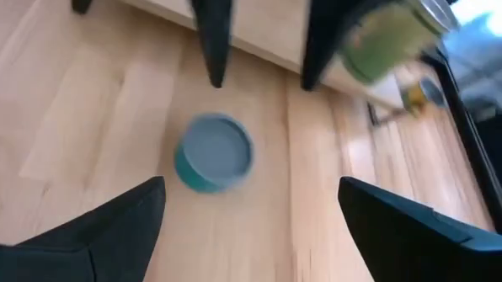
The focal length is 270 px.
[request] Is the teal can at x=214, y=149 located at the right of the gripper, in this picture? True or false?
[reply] false
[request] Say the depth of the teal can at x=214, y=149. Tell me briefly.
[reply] The teal can at x=214, y=149 sits about 22.9 cm away.
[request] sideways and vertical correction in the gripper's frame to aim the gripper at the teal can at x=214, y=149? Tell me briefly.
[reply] Go 2.4 cm to the left and 3.2 cm down.
